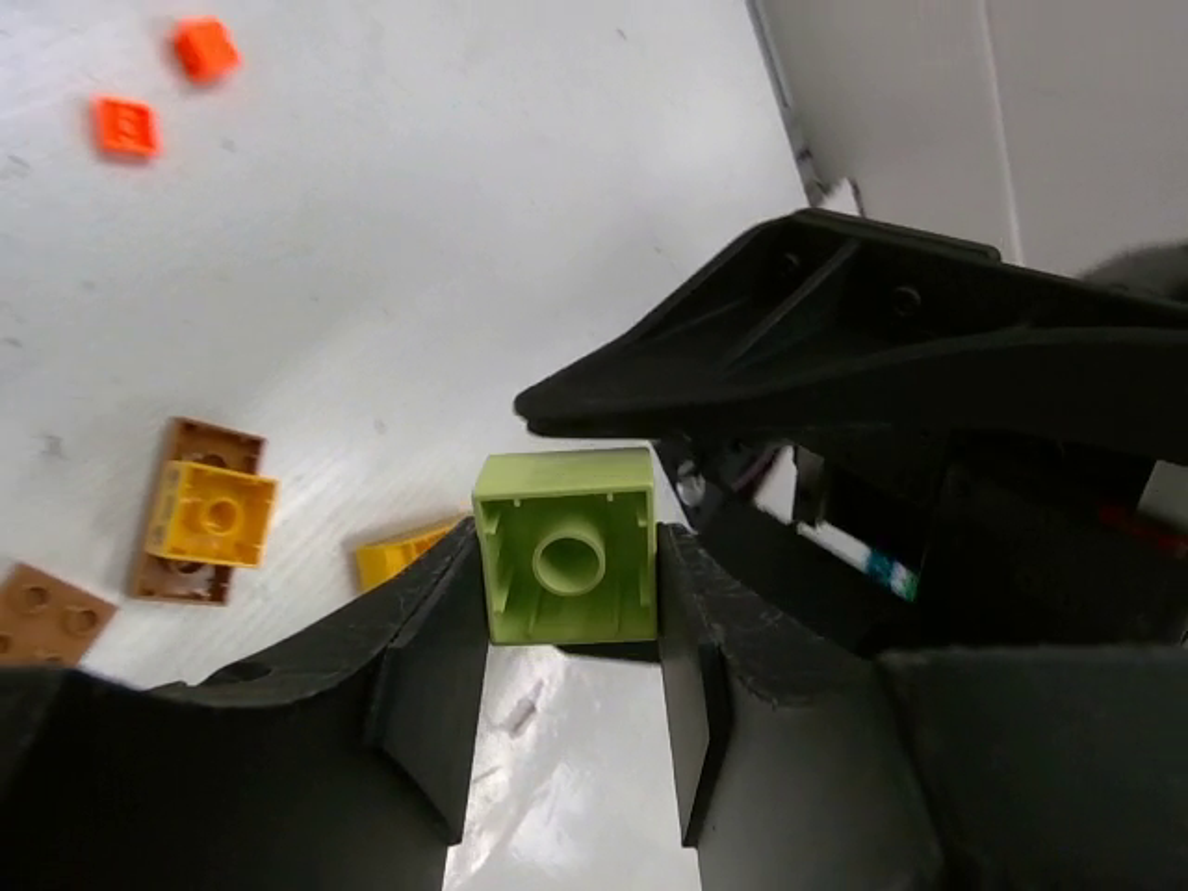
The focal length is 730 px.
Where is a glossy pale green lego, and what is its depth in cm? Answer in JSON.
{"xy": [563, 518], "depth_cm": 13.4}
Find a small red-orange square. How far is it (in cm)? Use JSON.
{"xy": [125, 125], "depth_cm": 24.4}
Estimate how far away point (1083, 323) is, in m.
0.12
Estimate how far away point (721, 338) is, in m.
0.15
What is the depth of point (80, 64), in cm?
24.0
